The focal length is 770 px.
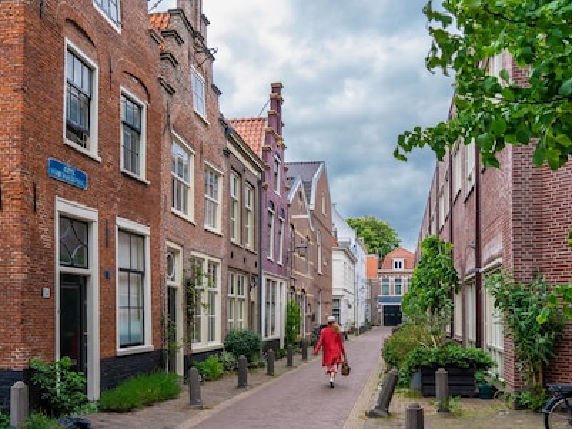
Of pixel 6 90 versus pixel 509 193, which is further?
pixel 509 193

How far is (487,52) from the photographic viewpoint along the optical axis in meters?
4.93

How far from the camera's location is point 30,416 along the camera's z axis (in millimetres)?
10299

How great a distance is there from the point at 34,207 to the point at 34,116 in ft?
4.48

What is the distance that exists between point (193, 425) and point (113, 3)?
8117 millimetres

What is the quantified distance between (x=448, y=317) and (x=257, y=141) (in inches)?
516

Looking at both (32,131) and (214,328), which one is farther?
(214,328)

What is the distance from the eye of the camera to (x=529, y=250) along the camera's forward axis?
13.0m

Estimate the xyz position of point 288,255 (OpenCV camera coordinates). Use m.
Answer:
(0.12, 1.84, 34.32)

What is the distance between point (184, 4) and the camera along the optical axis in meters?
20.2

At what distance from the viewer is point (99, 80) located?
1381cm

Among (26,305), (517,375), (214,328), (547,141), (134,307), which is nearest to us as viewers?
(547,141)

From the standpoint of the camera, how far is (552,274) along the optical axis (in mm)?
12916

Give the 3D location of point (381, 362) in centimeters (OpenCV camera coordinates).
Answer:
(332, 516, 2691)

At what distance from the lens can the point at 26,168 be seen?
11088 mm

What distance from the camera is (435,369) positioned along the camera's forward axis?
15050mm

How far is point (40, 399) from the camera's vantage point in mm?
11227

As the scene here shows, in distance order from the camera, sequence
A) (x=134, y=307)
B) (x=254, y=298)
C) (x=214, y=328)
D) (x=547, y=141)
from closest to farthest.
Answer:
(x=547, y=141) < (x=134, y=307) < (x=214, y=328) < (x=254, y=298)

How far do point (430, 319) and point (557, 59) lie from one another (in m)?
13.8

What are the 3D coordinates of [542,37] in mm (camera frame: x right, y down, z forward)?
(1700, -1172, 5105)

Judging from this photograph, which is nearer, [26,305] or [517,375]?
[26,305]

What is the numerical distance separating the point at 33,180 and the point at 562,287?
814 centimetres

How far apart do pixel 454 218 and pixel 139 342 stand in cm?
1298
